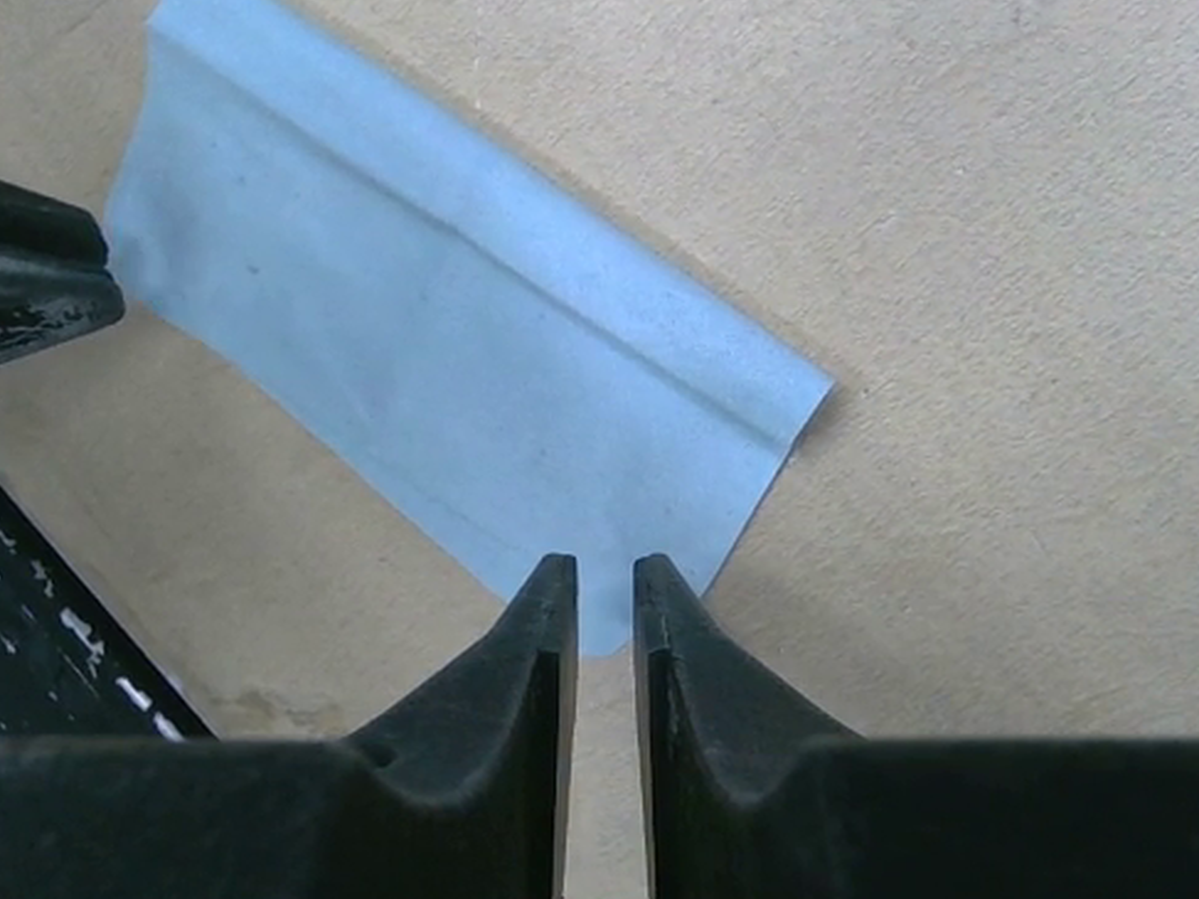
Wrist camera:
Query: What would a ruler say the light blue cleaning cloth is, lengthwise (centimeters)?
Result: I'd put the light blue cleaning cloth at 13.8 cm.
